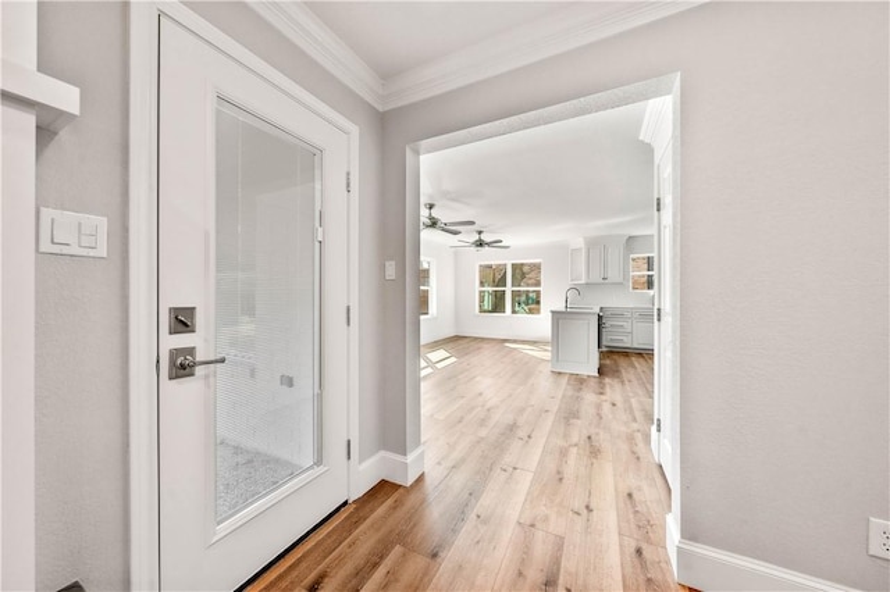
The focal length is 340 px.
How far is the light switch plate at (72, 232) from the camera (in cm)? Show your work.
Endpoints: (37, 229), (107, 235)
True size ≈ 19.2 cm
Size in the image = √((107 - 37)² + (235 - 229)²) = 70 px
Depth = focal length · true size / size in the image = 340 · 19.2 / 70 = 93.3 cm
